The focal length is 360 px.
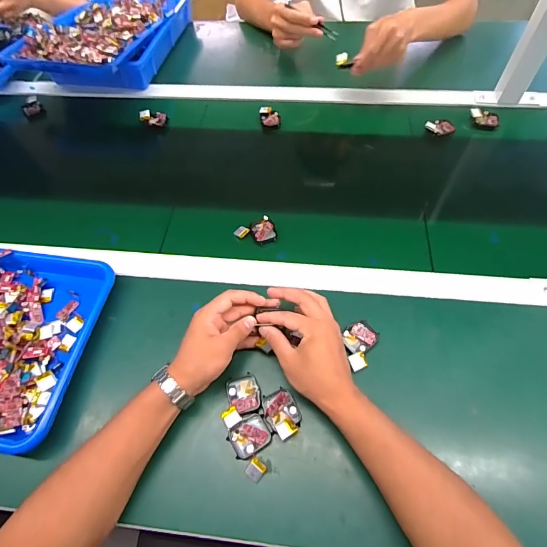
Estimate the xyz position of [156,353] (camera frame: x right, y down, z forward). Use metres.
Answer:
(-0.158, 0.109, 0.489)

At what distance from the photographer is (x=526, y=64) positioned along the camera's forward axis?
63.1 centimetres

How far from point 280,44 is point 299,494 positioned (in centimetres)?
78.7

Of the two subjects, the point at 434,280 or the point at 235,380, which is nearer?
the point at 235,380

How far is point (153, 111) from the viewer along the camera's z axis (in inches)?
28.26

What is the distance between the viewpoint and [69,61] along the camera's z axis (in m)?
0.65

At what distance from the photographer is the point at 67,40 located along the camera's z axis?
2.288ft

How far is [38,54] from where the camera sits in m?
0.70

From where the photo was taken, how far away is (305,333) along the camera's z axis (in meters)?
0.39

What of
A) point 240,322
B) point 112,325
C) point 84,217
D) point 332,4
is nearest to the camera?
point 240,322

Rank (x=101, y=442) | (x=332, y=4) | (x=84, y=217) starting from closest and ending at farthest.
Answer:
(x=101, y=442), (x=84, y=217), (x=332, y=4)

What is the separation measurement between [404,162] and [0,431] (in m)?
1.02

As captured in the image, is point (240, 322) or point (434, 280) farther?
point (434, 280)

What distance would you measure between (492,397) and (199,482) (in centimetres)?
34.6

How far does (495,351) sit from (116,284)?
503 mm

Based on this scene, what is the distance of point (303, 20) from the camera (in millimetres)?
689

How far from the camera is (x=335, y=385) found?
1.231 ft

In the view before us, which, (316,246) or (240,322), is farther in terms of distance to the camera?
(316,246)

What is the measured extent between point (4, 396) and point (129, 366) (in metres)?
0.13

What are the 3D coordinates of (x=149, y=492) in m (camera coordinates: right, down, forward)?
(-0.132, 0.233, 0.385)

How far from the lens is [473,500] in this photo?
325mm

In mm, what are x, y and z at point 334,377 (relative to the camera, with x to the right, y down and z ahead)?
(64, 108, 377)

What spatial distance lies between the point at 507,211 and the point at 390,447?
71.7cm
